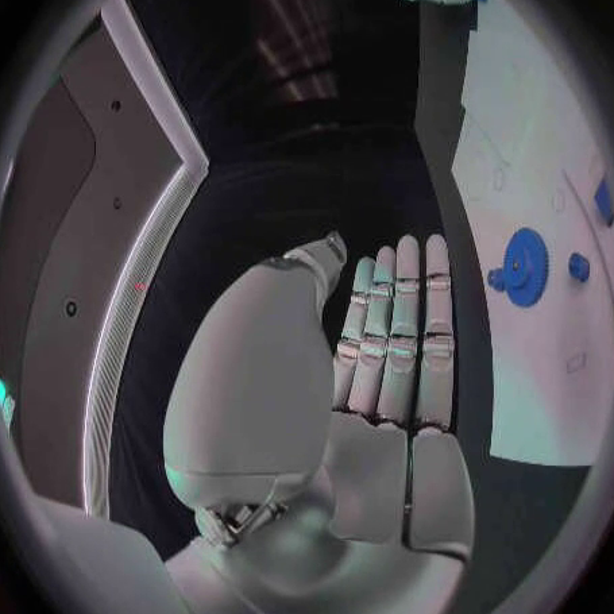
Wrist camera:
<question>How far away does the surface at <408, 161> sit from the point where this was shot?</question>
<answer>86.6 cm</answer>
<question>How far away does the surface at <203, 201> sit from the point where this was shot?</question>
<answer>127.8 cm</answer>
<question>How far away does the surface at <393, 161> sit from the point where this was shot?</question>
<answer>89.3 cm</answer>
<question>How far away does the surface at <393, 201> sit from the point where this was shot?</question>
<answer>79.1 cm</answer>
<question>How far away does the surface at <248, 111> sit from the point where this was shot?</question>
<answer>107.8 cm</answer>
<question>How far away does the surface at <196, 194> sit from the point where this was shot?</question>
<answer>137.5 cm</answer>
